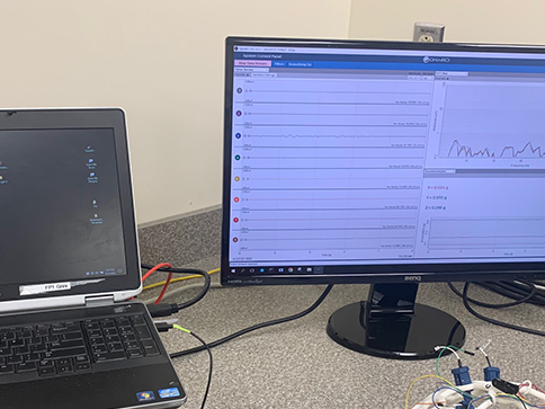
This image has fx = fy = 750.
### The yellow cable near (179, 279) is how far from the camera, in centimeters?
118.9 centimeters.

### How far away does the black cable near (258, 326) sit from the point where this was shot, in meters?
1.055 meters.

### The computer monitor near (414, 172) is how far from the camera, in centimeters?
96.7 centimeters.

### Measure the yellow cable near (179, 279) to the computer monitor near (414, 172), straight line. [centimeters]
41.6 centimeters.

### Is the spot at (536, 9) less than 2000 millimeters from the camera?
Yes.

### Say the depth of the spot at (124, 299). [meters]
0.919 meters.

